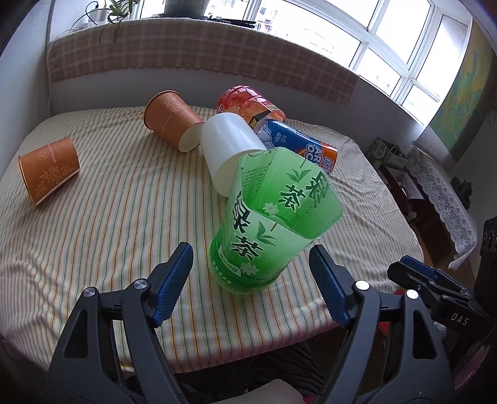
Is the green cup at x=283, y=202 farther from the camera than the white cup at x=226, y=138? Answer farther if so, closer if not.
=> closer
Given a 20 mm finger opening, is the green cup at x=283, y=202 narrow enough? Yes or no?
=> no
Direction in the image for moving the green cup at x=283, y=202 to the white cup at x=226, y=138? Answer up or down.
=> up
